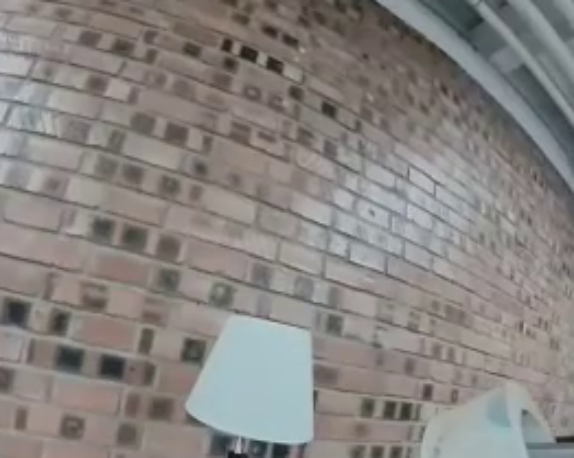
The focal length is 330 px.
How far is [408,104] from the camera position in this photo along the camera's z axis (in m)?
1.092

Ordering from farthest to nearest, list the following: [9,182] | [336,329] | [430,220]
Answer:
[430,220]
[336,329]
[9,182]

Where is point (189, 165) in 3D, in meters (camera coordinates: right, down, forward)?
(-0.193, -0.134, 0.661)

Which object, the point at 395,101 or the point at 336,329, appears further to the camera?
the point at 395,101

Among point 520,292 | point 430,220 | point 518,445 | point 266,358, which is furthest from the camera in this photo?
point 520,292

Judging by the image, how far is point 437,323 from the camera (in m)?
0.899

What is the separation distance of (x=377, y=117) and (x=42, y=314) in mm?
979

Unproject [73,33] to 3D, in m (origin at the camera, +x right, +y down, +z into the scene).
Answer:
(-0.443, -0.461, 0.622)

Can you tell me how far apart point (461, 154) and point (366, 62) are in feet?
1.511

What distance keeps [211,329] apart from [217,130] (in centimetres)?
42.4

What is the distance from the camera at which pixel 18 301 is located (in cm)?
43.9

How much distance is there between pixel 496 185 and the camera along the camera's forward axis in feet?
4.171

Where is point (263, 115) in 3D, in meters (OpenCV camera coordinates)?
(-0.049, -0.269, 0.786)

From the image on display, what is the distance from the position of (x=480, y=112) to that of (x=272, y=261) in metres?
1.237

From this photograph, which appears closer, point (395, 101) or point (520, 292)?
point (395, 101)

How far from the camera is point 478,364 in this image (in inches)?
38.07

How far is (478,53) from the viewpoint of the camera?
156.6cm

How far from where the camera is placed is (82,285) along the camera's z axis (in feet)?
1.636

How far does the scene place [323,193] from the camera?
0.806m

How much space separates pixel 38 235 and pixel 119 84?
358mm

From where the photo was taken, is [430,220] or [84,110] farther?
[430,220]

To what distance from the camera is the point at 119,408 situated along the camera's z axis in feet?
1.529

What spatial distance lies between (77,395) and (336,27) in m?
1.208
